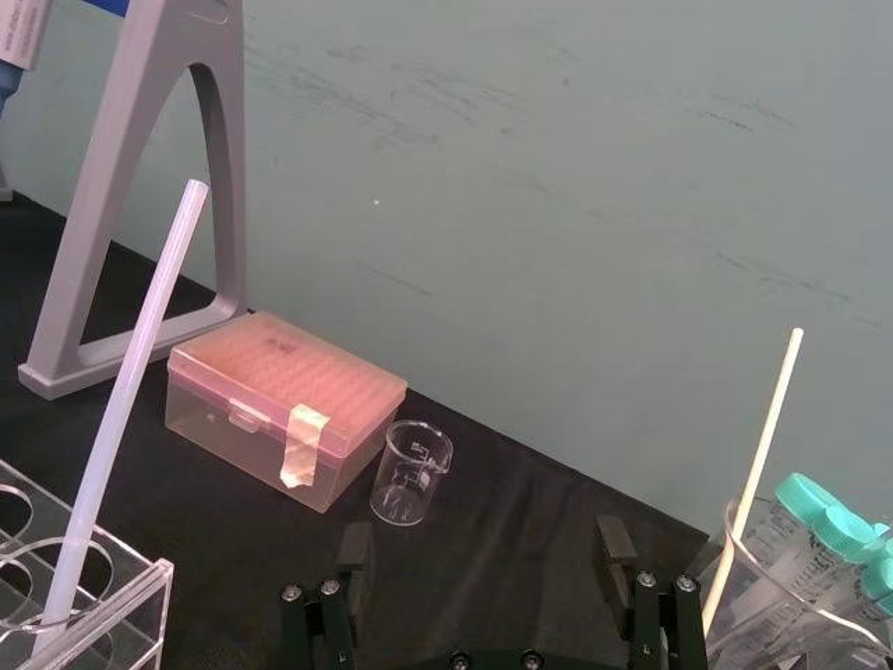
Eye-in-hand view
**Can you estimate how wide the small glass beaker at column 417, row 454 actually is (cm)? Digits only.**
3.4

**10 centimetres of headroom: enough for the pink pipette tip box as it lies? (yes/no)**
Yes.

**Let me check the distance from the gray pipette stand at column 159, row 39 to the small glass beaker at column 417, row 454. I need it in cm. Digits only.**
26.1

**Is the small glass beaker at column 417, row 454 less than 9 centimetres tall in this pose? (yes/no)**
Yes.

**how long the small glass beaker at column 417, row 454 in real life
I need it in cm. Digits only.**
6.0

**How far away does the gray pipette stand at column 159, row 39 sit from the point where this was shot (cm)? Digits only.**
27.5

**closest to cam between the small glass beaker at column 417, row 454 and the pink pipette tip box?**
pink pipette tip box

